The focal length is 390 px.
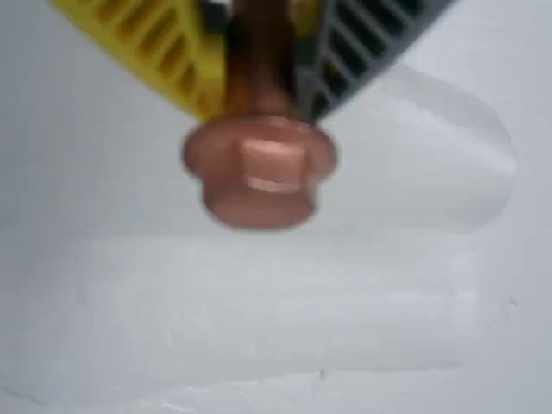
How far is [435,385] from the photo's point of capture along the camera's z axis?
8.93 inches

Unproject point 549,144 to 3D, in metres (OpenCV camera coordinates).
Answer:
(0.186, -0.038, 0.258)

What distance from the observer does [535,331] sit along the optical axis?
0.226 metres

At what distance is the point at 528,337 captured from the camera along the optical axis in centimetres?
22.5

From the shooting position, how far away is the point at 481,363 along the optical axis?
22.6 centimetres

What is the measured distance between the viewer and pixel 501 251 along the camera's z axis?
0.245 m

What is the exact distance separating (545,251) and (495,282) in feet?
0.119

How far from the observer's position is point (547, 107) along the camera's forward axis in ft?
0.854

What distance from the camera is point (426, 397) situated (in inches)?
8.89

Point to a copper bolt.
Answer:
[260, 168]

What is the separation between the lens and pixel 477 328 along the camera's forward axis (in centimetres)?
23.3

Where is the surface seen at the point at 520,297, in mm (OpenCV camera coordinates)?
(151, 56, 234)
